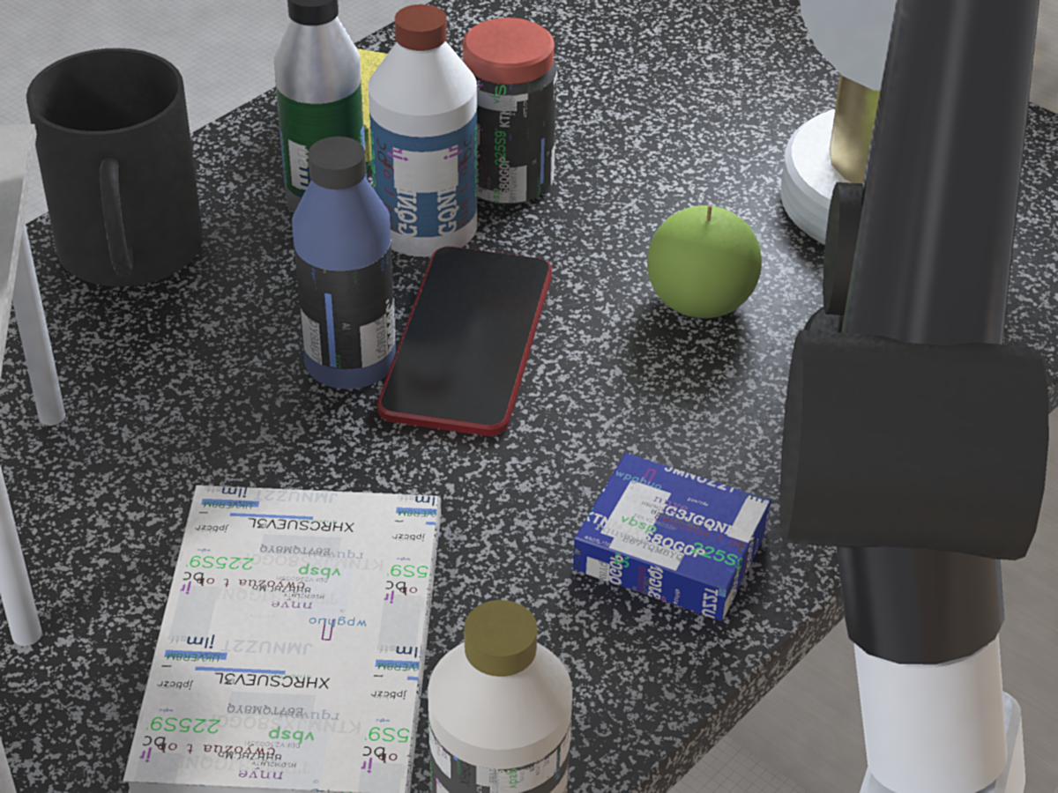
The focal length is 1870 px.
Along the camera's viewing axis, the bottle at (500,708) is 76.7 cm out.
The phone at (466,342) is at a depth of 108.6 cm.
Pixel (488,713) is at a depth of 76.7 cm.
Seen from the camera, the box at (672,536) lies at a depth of 95.3 cm.
